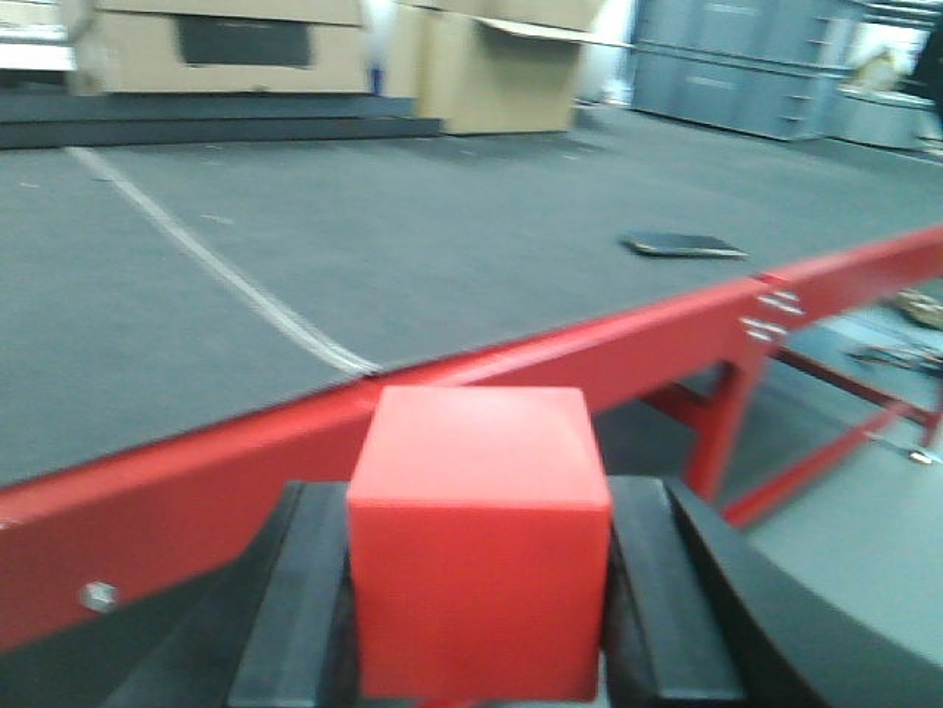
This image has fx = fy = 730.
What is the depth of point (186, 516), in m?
0.493
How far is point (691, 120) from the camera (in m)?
2.229
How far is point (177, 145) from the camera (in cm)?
132.2
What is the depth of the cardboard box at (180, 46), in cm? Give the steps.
Actual span ≈ 49.7 cm
Edge pixels: (75, 46), (364, 46)
Span in the image = 364 - 75 = 289 px
Distance from the camera = focal length × actual span / span in the image = 730 × 49.7 / 289 = 125.5 cm
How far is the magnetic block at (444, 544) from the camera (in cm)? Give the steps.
Actual span ≈ 3.4 cm
Edge pixels: (351, 544), (607, 544)
Span in the image = 607 - 351 = 256 px
Distance from the camera = focal length × actual span / span in the image = 730 × 3.4 / 256 = 9.7 cm
